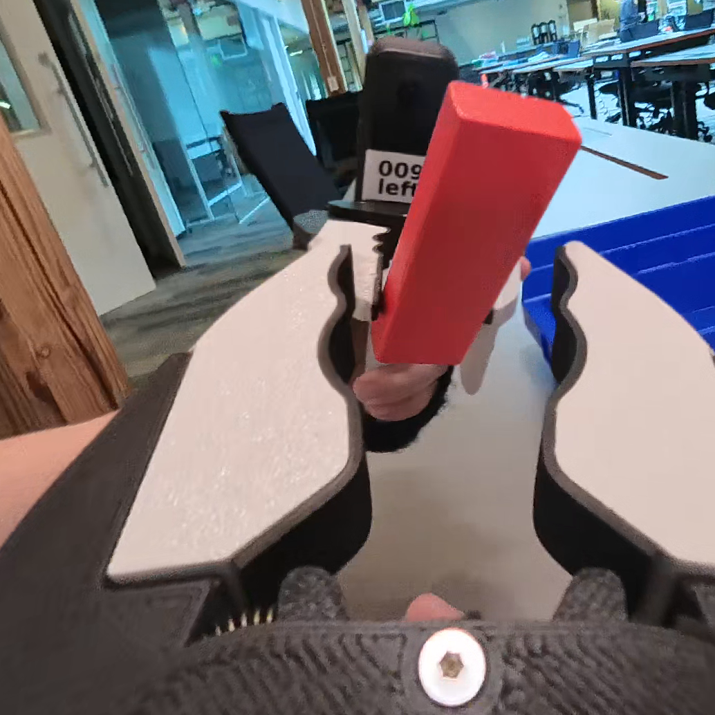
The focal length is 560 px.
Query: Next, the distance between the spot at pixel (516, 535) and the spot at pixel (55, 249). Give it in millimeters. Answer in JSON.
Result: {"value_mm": 792}
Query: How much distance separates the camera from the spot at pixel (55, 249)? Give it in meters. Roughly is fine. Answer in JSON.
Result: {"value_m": 0.87}
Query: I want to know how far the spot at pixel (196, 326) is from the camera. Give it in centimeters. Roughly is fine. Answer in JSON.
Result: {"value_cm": 320}
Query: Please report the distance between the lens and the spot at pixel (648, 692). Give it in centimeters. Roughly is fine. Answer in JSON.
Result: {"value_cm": 5}
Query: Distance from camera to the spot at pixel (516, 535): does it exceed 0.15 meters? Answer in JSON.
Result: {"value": true}
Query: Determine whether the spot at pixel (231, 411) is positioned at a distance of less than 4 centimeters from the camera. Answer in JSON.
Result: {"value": false}
